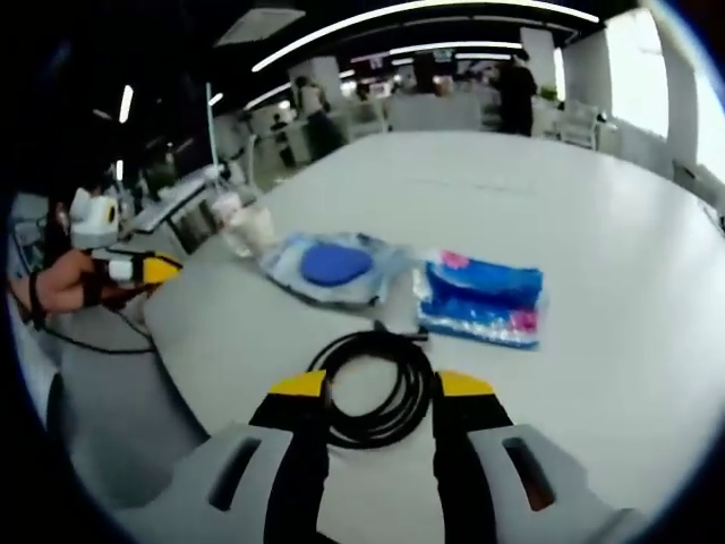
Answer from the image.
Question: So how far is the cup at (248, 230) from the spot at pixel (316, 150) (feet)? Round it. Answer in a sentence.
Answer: A string stretched from the cup at (248, 230) to the spot at pixel (316, 150) would measure 12 feet.

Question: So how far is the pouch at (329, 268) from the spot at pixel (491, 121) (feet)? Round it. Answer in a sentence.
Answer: A string stretched from the pouch at (329, 268) to the spot at pixel (491, 121) would measure 9 feet.

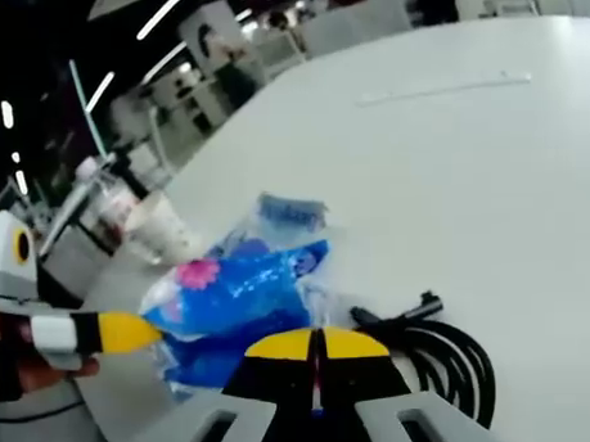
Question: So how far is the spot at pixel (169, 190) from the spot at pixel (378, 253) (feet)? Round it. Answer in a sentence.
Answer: A string stretched from the spot at pixel (169, 190) to the spot at pixel (378, 253) would measure 2 feet.

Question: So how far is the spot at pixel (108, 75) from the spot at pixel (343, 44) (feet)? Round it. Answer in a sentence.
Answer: A string stretched from the spot at pixel (108, 75) to the spot at pixel (343, 44) would measure 14 feet.

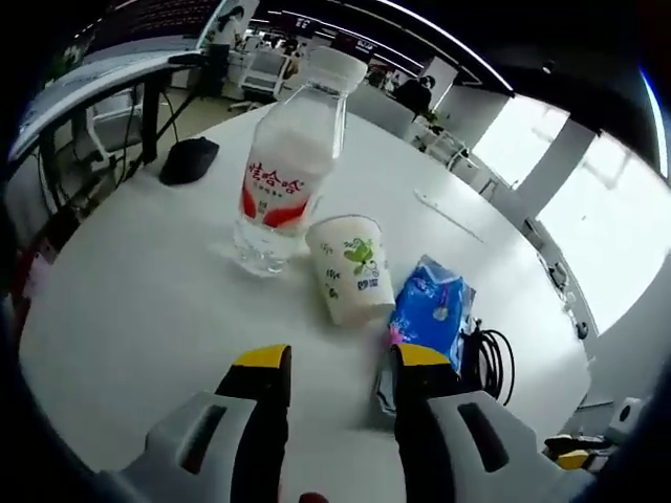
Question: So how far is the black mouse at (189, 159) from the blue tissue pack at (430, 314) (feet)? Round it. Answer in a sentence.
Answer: A string stretched from the black mouse at (189, 159) to the blue tissue pack at (430, 314) would measure 1 foot.

